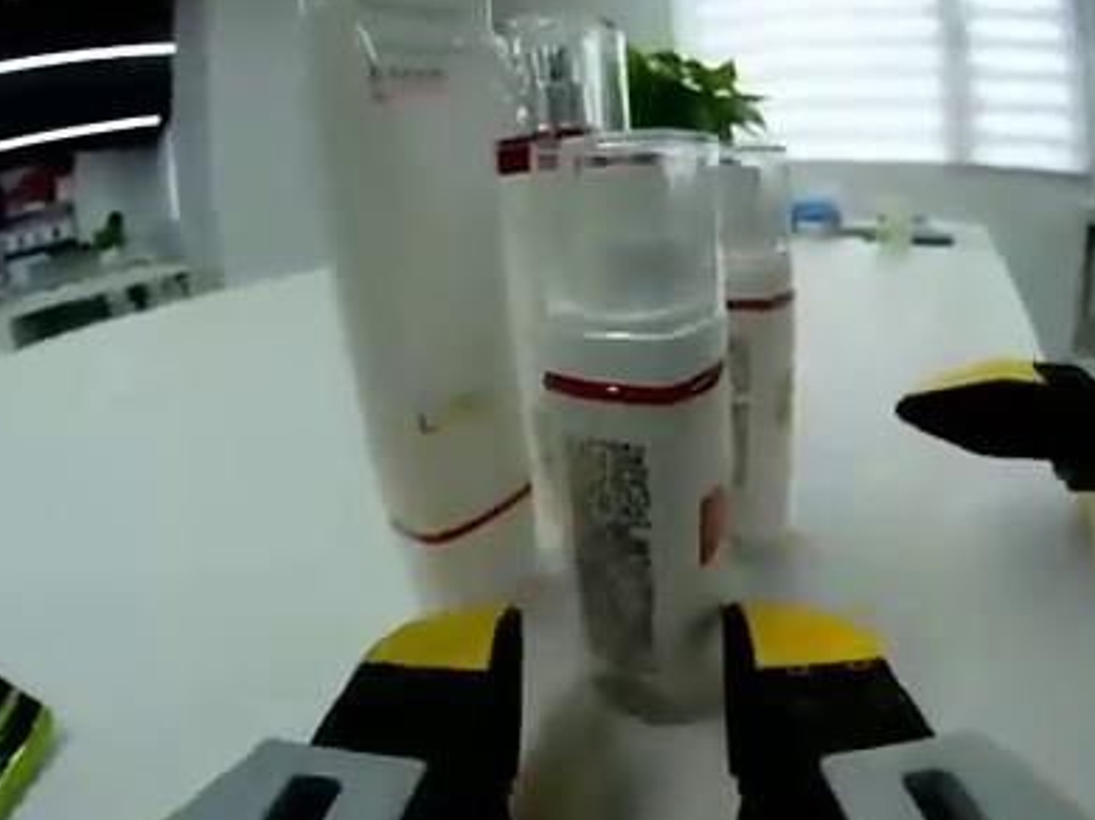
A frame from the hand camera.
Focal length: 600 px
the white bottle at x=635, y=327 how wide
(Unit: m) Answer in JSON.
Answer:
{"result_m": 0.030}
